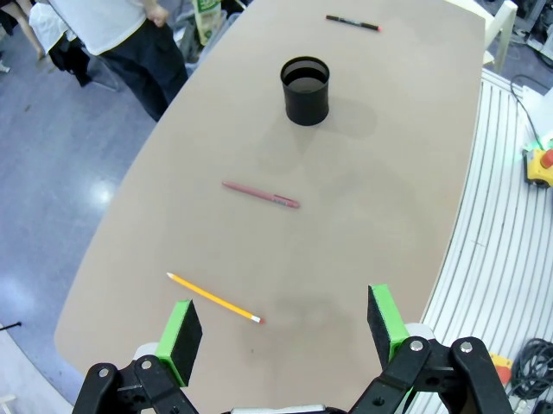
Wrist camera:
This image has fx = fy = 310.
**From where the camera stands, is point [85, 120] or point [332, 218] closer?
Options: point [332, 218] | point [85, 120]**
point [332, 218]

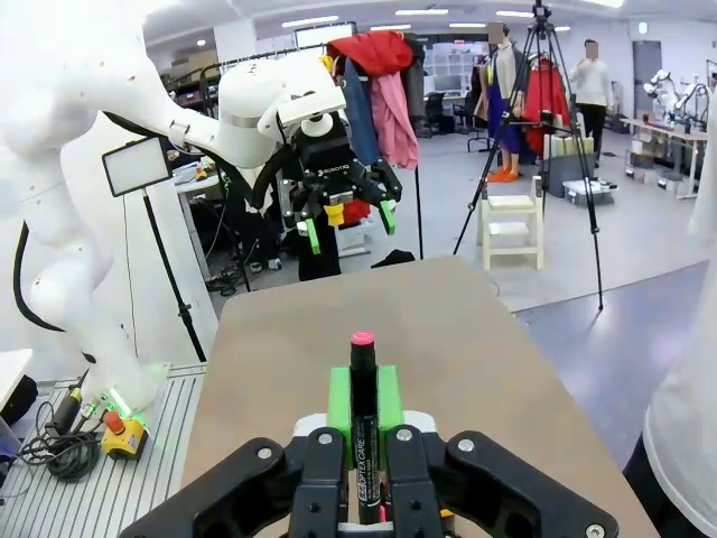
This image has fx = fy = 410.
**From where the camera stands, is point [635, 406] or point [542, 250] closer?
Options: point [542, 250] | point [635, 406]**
point [635, 406]

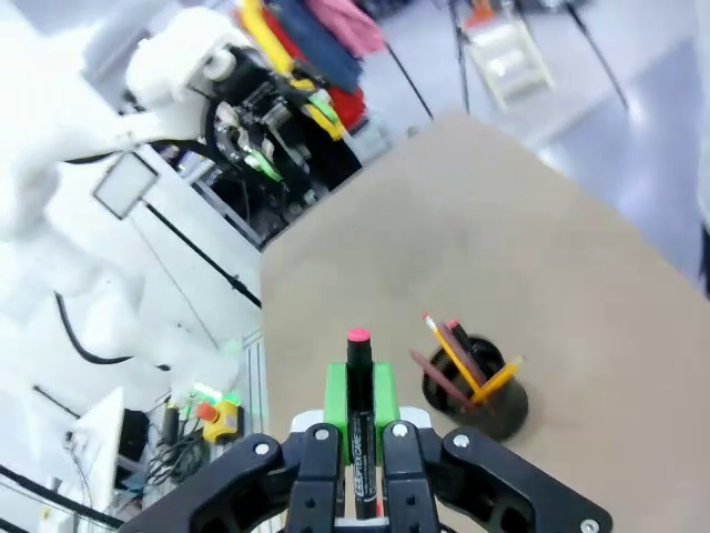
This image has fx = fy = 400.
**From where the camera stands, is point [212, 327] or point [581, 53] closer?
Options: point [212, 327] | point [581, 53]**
point [212, 327]

